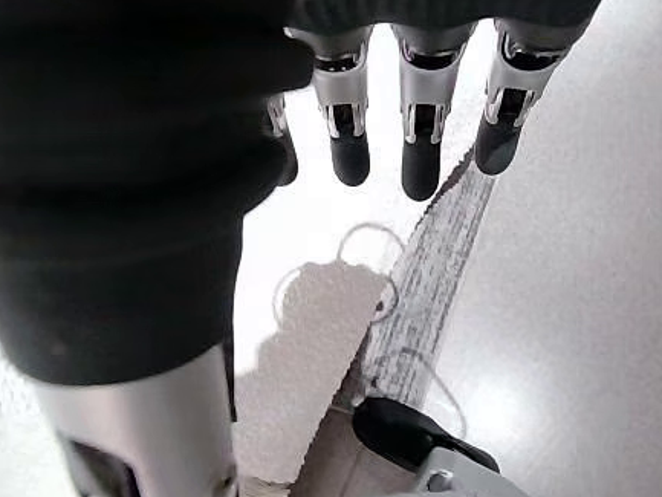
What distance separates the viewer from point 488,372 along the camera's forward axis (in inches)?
23.03

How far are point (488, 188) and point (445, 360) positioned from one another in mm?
232

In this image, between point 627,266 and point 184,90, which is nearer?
point 184,90

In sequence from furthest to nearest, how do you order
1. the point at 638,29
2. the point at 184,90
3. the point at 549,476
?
the point at 638,29
the point at 549,476
the point at 184,90

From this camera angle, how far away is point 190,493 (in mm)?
80

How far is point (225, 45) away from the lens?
5.6 cm

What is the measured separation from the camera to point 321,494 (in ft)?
1.817

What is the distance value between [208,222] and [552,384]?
61.6cm

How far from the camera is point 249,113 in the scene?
0.063 metres

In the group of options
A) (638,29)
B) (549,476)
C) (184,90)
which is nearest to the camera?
(184,90)

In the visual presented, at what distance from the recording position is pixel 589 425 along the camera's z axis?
1.840 ft

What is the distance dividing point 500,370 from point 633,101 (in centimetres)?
40.9

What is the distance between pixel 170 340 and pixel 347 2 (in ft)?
0.193

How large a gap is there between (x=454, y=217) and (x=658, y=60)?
36.4 cm

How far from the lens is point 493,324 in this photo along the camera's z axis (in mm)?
598

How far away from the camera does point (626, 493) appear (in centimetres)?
53.8

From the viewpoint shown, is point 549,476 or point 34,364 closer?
point 34,364

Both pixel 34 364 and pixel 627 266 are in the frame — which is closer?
pixel 34 364

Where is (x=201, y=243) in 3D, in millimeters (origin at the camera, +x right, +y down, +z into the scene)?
(-17, 0, 64)

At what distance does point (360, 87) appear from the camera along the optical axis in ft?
0.554

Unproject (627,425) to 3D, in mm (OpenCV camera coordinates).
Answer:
(366, 218, 558)

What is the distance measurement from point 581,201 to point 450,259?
0.627 ft

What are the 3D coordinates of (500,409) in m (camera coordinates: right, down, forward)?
(0.212, 0.200, 0.573)
